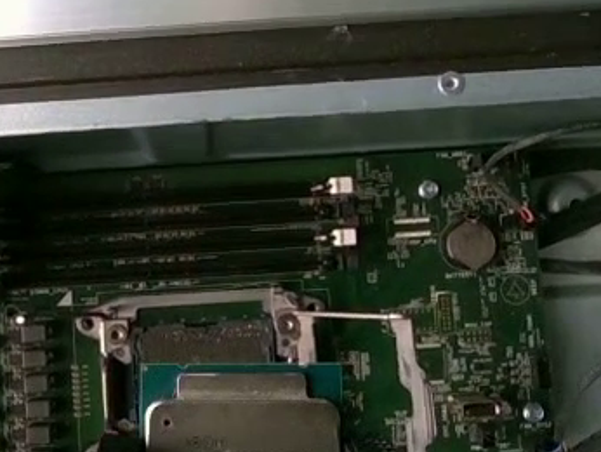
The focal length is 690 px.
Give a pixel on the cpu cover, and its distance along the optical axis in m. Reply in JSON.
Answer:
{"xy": [417, 416], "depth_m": 0.295}

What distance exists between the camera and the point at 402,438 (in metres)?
0.295

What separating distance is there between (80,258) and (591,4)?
0.839 feet

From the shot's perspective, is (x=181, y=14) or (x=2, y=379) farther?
(x=181, y=14)

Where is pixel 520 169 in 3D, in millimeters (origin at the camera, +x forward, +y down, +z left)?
(305, -24, -92)

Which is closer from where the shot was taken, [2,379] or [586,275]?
[2,379]

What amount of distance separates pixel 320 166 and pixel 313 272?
0.044 metres

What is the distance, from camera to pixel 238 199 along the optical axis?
28.9 centimetres

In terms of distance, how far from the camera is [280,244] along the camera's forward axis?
0.289m

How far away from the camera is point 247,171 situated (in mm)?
289

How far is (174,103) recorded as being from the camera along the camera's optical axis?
0.459 feet

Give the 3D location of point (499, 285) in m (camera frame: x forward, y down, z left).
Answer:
(0.302, 0.025, -0.082)

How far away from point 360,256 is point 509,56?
0.153 metres

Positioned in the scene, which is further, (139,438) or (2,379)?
(2,379)

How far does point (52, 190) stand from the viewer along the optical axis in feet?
0.920

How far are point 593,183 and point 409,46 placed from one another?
0.208m

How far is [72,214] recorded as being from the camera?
11.05 inches

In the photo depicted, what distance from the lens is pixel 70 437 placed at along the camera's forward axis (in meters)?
0.278
